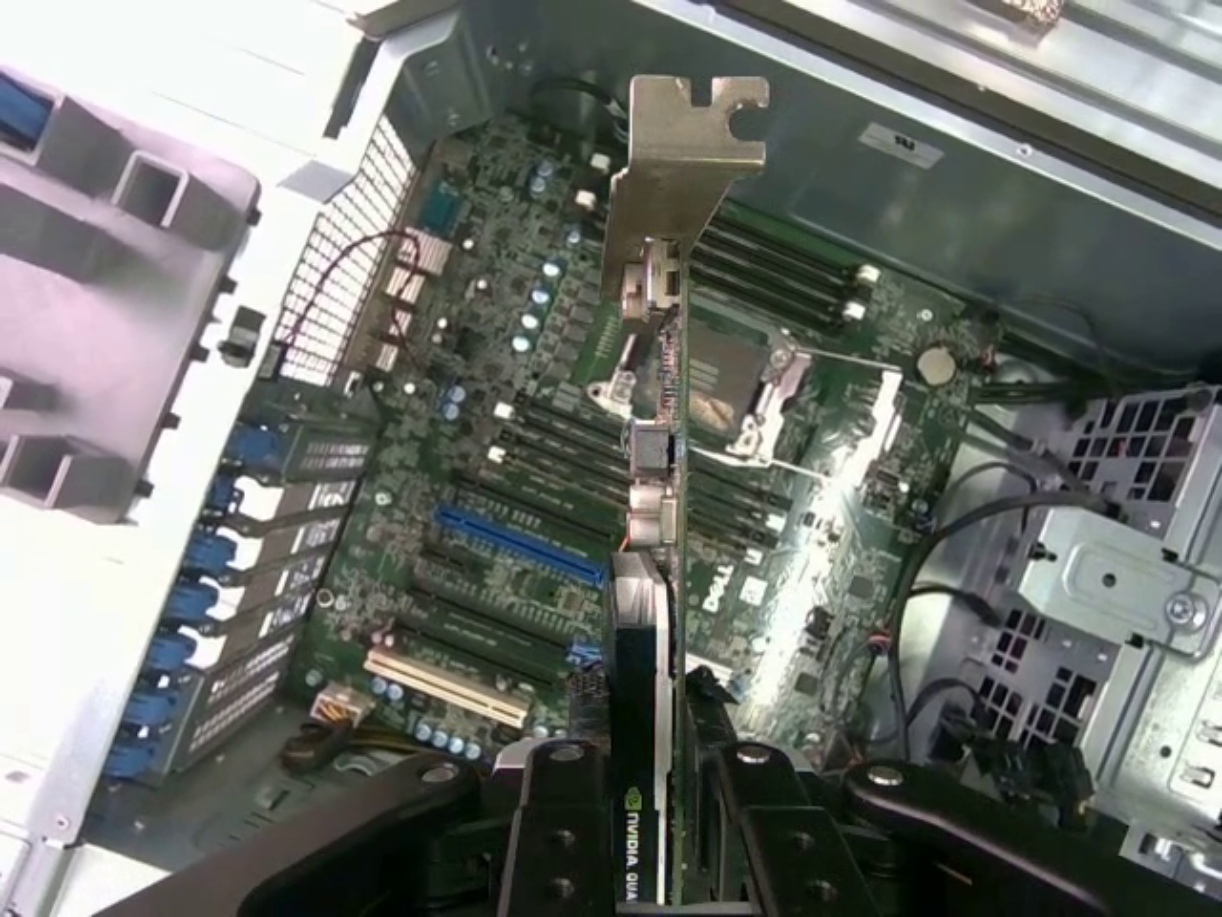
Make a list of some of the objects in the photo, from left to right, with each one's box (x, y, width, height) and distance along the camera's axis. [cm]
1. green motherboard: [292, 117, 709, 645], 39.1 cm
2. black cable: [346, 736, 76, 19], 38.4 cm
3. black cable: [529, 76, 99, 67], 34.5 cm
4. silver metal bracket: [726, 348, 87, 118], 38.8 cm
5. black cable: [869, 676, 116, 69], 38.8 cm
6. black cable: [886, 491, 225, 269], 39.2 cm
7. black cable: [909, 583, 95, 44], 41.0 cm
8. black cable: [968, 411, 122, 82], 41.2 cm
9. black cable: [972, 380, 176, 25], 40.7 cm
10. black cable: [999, 327, 99, 53], 40.9 cm
11. black cable: [1006, 294, 115, 101], 39.5 cm
12. silver metal bracket: [1018, 508, 204, 149], 31.9 cm

